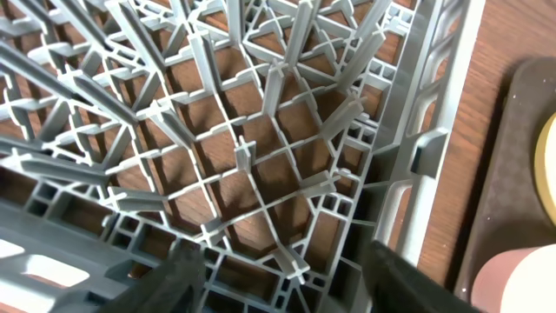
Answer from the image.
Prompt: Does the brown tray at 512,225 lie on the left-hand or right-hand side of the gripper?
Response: right

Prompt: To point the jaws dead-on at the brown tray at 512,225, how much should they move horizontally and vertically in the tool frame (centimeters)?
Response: right: 22.2 centimeters, down: 10.3 centimeters

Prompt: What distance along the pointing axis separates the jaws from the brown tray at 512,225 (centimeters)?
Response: 13.9 centimeters

